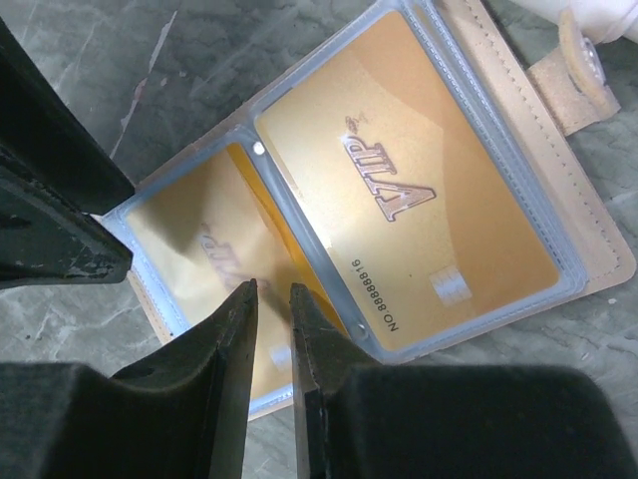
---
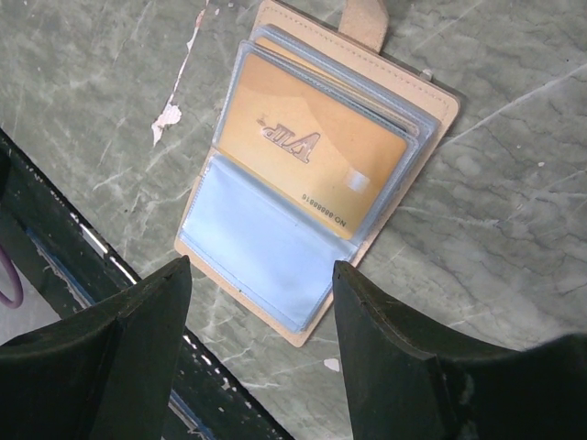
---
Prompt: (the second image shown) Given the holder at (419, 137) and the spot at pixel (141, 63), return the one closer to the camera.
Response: the holder at (419, 137)

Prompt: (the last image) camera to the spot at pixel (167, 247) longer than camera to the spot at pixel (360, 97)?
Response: yes

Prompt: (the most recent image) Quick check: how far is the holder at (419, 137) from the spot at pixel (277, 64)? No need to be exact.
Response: 7 centimetres

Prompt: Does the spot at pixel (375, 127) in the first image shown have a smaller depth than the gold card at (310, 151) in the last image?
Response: yes

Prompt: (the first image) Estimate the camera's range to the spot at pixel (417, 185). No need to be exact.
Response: 12 centimetres

